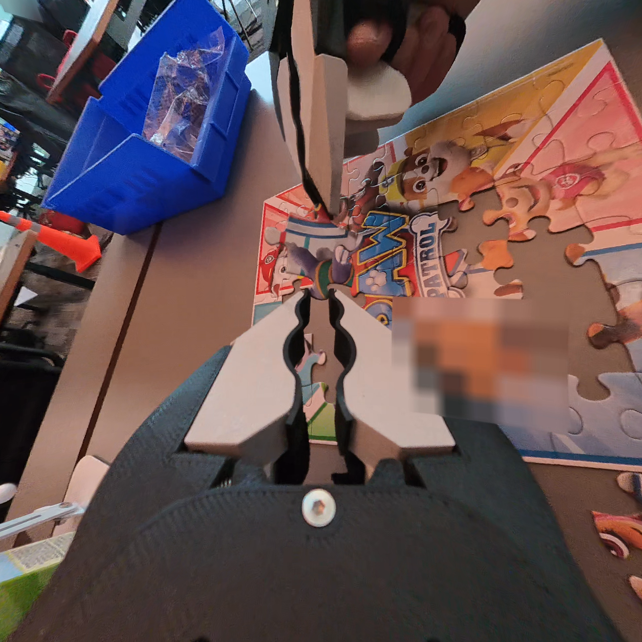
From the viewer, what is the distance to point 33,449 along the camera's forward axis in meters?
0.41

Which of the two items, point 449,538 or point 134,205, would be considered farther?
point 134,205

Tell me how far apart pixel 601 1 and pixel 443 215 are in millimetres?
157

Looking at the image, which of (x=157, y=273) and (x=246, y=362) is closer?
(x=246, y=362)

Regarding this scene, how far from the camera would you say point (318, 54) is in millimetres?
118

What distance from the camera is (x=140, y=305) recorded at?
0.37m

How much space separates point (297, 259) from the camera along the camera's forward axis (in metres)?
0.14

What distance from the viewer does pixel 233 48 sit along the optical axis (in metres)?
0.32

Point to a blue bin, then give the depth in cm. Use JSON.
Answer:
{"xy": [138, 156], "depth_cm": 27.1}

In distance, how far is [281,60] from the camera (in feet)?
0.53

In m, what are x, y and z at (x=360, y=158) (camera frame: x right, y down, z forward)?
(0.034, -0.142, 0.235)

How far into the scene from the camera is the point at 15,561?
15.4cm

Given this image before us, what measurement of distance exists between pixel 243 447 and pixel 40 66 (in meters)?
3.47

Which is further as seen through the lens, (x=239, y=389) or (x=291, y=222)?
(x=291, y=222)

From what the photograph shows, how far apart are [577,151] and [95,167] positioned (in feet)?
1.37

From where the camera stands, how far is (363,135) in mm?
171

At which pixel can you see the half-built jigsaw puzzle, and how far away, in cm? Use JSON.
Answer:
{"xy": [434, 243], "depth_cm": 17.9}

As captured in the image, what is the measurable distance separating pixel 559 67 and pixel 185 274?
0.37 m

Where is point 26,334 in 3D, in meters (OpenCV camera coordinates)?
(-1.761, 0.081, 1.609)
